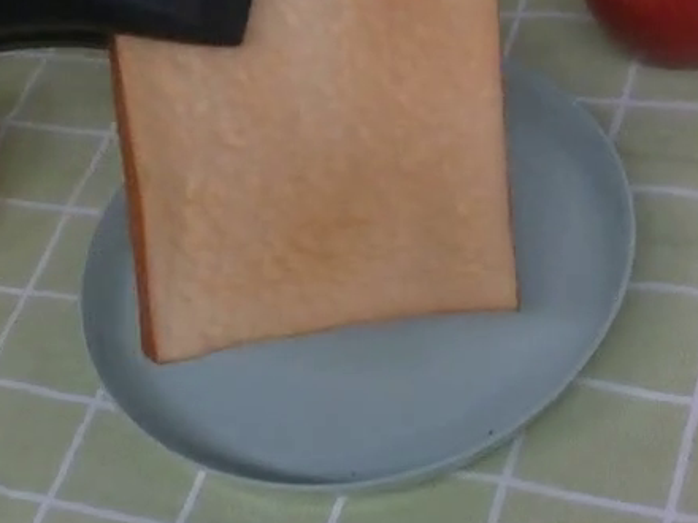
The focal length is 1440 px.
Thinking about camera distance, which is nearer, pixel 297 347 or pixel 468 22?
pixel 468 22

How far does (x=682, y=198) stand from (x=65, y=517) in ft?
0.749

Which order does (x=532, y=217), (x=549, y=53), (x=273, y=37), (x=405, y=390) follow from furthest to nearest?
1. (x=549, y=53)
2. (x=532, y=217)
3. (x=405, y=390)
4. (x=273, y=37)

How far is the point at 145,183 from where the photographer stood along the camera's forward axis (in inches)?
15.59

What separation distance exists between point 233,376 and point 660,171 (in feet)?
0.521

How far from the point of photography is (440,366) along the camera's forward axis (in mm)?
462

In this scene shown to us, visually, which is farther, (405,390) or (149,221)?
(405,390)

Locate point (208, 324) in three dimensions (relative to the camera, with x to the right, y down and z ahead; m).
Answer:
(-0.040, 0.018, 0.409)

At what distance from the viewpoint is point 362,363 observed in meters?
0.469

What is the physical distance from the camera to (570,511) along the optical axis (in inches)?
16.67

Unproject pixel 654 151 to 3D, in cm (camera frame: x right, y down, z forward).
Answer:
(10.3, -3.7, 50.3)

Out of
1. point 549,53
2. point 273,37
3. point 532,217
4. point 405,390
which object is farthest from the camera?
point 549,53

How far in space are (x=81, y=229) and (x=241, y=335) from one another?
0.490 ft

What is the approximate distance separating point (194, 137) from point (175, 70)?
1.9 centimetres

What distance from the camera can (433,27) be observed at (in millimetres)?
394

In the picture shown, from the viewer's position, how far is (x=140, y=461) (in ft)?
1.536

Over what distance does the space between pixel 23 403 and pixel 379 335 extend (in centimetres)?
12.8

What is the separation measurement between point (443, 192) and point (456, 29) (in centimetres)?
4.5

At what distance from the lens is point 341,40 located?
39.2 centimetres

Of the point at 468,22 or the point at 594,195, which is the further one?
the point at 594,195

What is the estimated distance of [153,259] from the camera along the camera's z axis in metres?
0.400

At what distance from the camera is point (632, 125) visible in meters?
0.511

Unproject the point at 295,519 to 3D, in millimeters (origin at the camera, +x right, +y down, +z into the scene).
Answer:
(-16, 80, 442)
